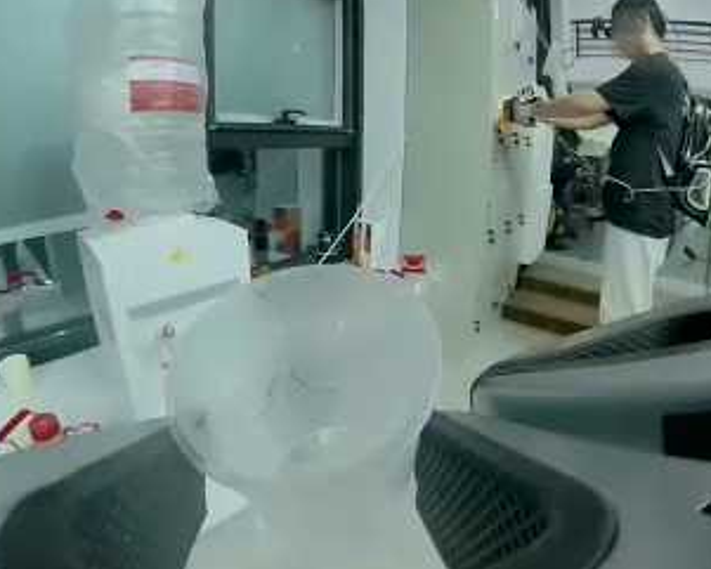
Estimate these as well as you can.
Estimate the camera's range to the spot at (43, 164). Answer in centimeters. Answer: 77.7 centimeters
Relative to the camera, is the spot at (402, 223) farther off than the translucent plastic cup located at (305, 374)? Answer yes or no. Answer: yes
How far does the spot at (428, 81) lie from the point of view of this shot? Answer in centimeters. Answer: 147.0 centimeters
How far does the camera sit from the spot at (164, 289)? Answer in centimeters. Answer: 59.7 centimeters
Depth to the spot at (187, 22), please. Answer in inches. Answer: 20.1 inches
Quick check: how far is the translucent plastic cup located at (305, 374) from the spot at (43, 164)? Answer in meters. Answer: 1.174 meters
